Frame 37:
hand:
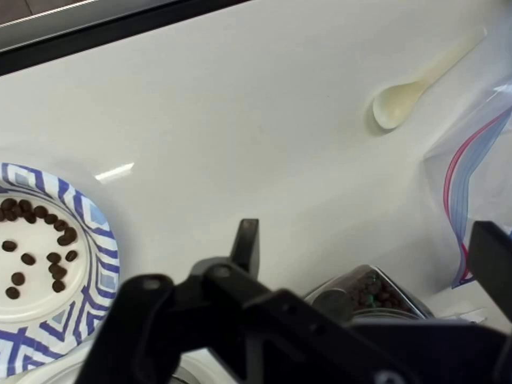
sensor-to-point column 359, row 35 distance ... 34 centimetres.
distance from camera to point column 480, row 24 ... 36 centimetres.
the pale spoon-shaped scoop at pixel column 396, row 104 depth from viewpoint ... 35 centimetres.
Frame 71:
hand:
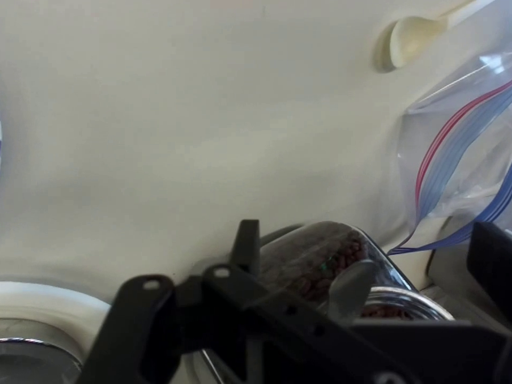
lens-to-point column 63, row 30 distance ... 18 centimetres.
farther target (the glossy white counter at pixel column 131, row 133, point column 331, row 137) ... Point column 331, row 137.
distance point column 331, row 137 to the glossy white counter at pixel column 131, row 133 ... 15 centimetres.
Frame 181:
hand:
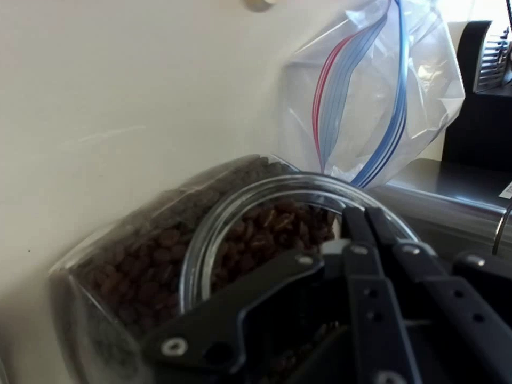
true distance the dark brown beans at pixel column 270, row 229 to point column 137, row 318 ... 7 centimetres.
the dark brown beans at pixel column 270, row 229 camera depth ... 18 centimetres.
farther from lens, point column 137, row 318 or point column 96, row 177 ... Point column 96, row 177.
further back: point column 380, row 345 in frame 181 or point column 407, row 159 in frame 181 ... Point column 407, row 159 in frame 181.
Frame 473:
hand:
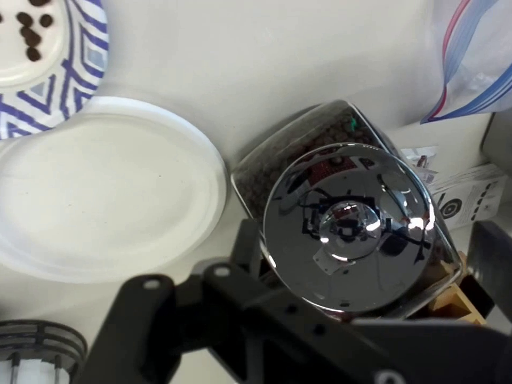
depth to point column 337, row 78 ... 39 centimetres.
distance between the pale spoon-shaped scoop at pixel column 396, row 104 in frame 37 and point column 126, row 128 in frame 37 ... 23 centimetres.
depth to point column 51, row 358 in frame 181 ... 24 centimetres.
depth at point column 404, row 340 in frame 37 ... 9 centimetres.
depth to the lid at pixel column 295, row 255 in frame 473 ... 29 centimetres.
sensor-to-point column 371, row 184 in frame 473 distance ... 28 centimetres.
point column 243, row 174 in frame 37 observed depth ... 34 centimetres.
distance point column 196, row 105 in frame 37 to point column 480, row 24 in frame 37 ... 28 centimetres.
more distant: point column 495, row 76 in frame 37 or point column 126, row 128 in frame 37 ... Point column 495, row 76 in frame 37.
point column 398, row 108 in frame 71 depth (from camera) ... 33 centimetres.
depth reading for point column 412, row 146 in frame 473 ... 48 centimetres.
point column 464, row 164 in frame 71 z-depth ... 30 centimetres.
